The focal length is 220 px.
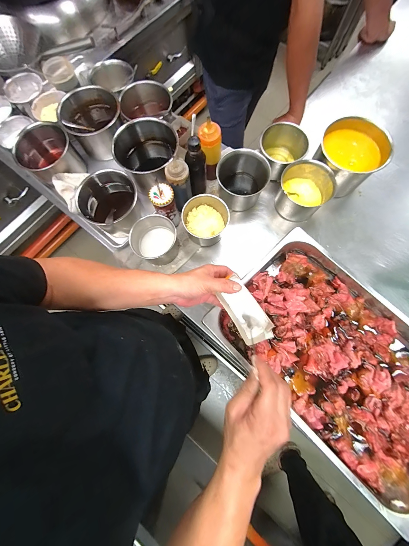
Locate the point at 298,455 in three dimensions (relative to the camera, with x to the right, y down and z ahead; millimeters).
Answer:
(499, 973, 1152)

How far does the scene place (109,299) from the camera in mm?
380

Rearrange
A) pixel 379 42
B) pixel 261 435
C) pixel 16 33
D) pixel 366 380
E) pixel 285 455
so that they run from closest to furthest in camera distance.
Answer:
pixel 261 435
pixel 366 380
pixel 379 42
pixel 16 33
pixel 285 455

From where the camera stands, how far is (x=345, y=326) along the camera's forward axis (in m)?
0.507

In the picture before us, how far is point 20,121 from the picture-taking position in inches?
26.06

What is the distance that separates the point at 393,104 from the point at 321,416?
1.026 m

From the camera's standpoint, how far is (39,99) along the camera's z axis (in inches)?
26.41

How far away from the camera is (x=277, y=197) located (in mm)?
662

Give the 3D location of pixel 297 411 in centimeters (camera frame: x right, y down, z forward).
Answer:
(19.8, 29.7, 46.3)

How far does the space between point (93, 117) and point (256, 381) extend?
0.882 metres

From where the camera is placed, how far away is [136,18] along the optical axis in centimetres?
97.2

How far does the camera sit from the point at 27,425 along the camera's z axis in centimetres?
18.3

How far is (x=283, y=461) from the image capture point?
1.167 m

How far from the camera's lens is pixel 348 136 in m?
0.587

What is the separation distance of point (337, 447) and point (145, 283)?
0.503m

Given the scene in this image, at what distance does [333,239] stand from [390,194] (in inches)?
9.33

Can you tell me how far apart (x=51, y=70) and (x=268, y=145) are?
2.625 ft

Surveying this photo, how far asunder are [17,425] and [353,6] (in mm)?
2965

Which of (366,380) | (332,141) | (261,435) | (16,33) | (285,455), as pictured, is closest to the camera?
(261,435)

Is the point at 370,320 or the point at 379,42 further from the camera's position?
the point at 379,42

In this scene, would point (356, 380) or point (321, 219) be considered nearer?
point (356, 380)

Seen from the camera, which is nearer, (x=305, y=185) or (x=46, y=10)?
(x=305, y=185)

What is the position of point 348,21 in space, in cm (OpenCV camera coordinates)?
(116.2, -202.2, 173.8)
